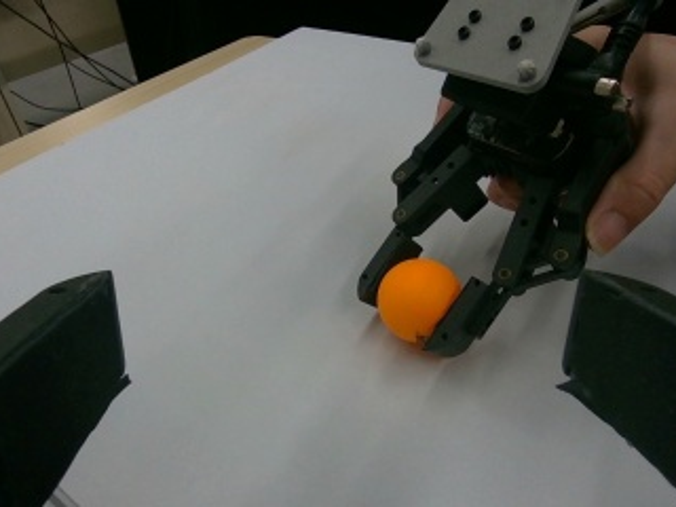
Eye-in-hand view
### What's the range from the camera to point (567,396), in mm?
Looking through the camera, point (567,396) is about 220 millimetres away.

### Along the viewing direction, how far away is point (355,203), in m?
Seen from the camera, point (355,203) lies at a depth of 0.337 metres.

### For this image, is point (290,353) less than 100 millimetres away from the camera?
no

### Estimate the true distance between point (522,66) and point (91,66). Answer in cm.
Measured in 3D, the distance from point (522,66) to point (91,66) is 180.6 centimetres.

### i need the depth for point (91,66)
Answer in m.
From the viewpoint of this photo, point (91,66) is 1.577 metres away.

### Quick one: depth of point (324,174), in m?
The z-distance from the camera to point (324,174) is 0.367 metres.

